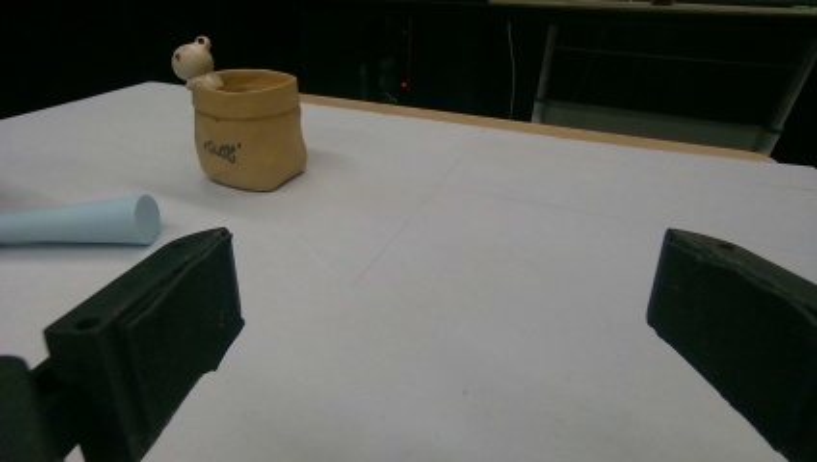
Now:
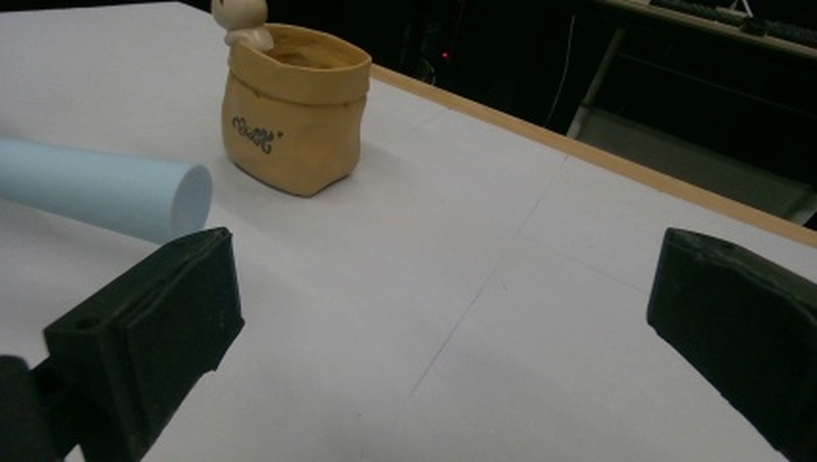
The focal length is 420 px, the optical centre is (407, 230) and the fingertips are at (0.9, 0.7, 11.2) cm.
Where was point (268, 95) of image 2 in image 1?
[224, 118]
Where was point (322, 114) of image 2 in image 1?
[267, 124]
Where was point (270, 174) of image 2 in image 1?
[239, 179]
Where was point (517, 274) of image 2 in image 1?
[436, 211]
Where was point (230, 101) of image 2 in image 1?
[199, 131]
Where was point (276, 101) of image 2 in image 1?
[231, 120]
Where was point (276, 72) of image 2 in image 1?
[226, 99]
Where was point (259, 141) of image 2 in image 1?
[225, 155]
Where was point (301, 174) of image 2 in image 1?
[261, 173]
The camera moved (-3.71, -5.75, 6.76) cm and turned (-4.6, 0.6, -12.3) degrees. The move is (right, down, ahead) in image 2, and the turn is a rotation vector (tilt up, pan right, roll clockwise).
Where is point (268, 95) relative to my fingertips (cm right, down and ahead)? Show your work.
Same point in image 1: (224, 118)
Lens distortion: small
Corrected for the turn = (224, 118) rotated by (4.6, -0.6, 12.3) degrees = (246, 42)
Shift in y = 42 - 95 = -53 px
Pixels from centre = 42 - 230 = -188 px
Depth = (focal length * move down - pixels from centre * move ahead) / shift = (420 * (-5.75) - (-188) * 6.76) / (-53) = (-2415 - (-1270.88)) / (-53) = -1144.12 / (-53) = 21.6 cm
Right of the camera = (x - centre x) * depth / focal length = (268 - 407) * 21.6 / 420 = -7.1 cm
Down from the camera = (y - centre y) * depth / focal length = (95 - 230) * 21.6 / 420 = -6.9 cm
From the fingertips = (right, down, depth) - fingertips = (-7.1, -6.9, 21.6) - (0.9, 0.7, 11.2) = (-8.0, -7.6, 10.4) cm
Between the fingers? no
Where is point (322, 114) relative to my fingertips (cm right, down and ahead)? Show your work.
Same point in image 1: (267, 124)
Lens distortion: small
Corrected for the turn = (267, 124) rotated by (4.6, -0.6, 12.3) degrees = (289, 58)
Shift in y = 58 - 114 = -56 px
Pixels from centre = 58 - 230 = -172 px
Depth = (focal length * move down - pixels from centre * move ahead) / shift = (420 * (-5.75) - (-172) * 6.76) / (-56) = (-2415 - (-1162.72)) / (-56) = -1252.28 / (-56) = 22.4 cm
Right of the camera = (x - centre x) * depth / focal length = (322 - 407) * 22.4 / 420 = -4.5 cm
Down from the camera = (y - centre y) * depth / focal length = (114 - 230) * 22.4 / 420 = -6.2 cm
From the fingertips = (right, down, depth) - fingertips = (-4.5, -6.2, 22.4) - (0.9, 0.7, 11.2) = (-5.4, -6.9, 11.2) cm
Between the fingers? no
